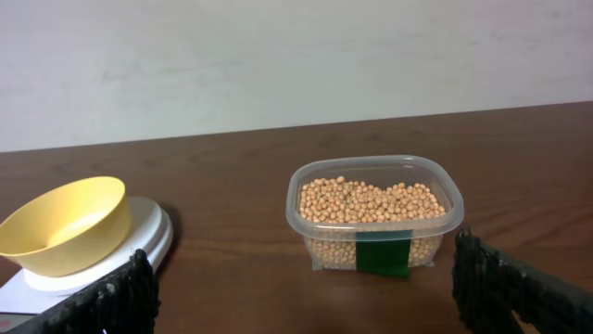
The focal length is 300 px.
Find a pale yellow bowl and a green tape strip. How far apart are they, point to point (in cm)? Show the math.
Pale yellow bowl: at (85, 212), depth: about 34.8 cm
Green tape strip: at (382, 255), depth: about 27.2 cm
Offset in the image plane: about 32.4 cm
Depth offset = 34.8 - 27.2 = 7.6 cm
Total distance = sqrt(offset in the image plane^2 + depth offset^2) = sqrt(32.4^2 + 7.6^2) = 33.3 cm
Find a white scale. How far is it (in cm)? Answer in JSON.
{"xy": [31, 292], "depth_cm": 29.4}
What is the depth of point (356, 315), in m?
0.258
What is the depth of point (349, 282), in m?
0.288
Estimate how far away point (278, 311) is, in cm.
27.1
